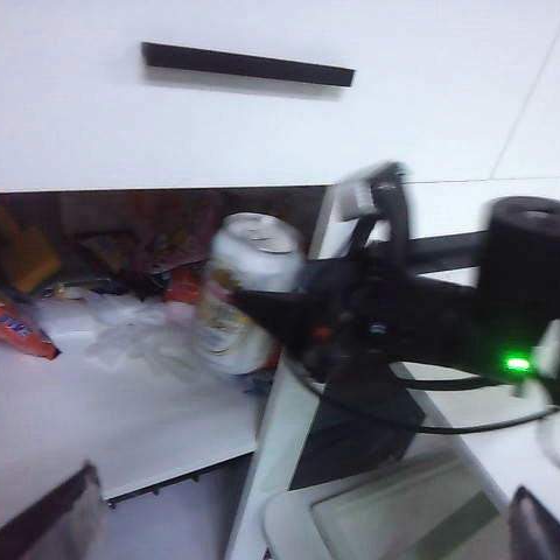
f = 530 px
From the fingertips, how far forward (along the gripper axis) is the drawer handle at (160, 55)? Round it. 29 centimetres.
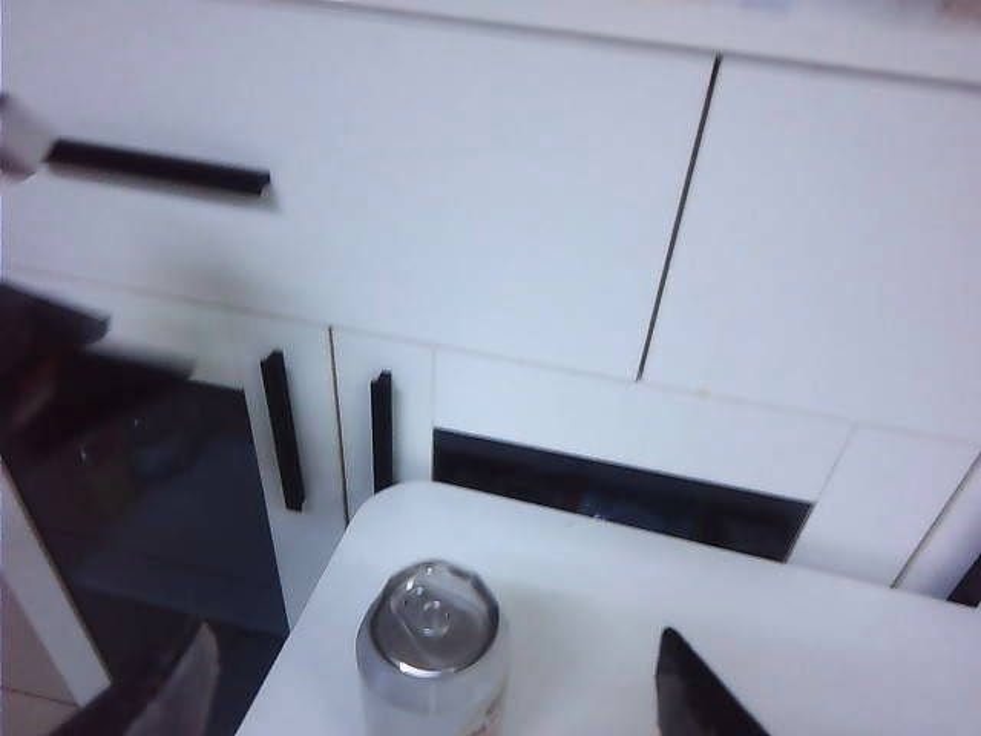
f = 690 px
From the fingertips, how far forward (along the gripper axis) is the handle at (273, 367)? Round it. 33 centimetres.
